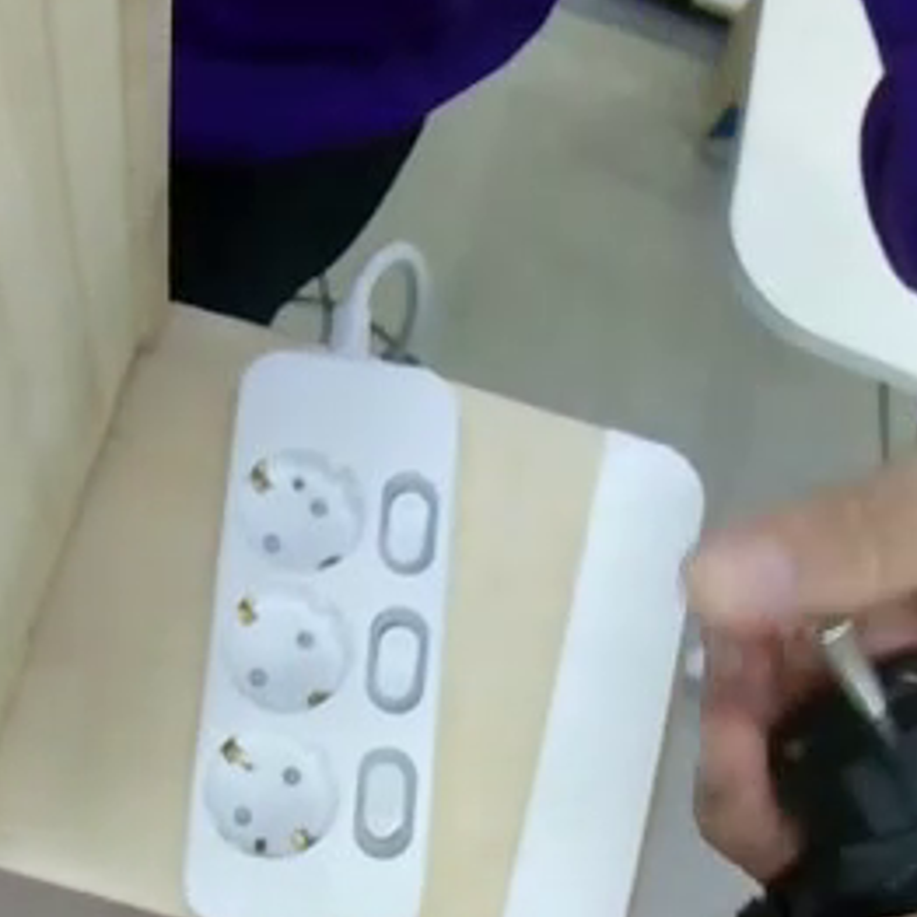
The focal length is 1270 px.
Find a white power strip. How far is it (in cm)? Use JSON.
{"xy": [320, 698], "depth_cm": 36.6}
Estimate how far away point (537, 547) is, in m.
0.427
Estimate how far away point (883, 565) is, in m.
0.208
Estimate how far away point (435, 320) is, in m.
1.484
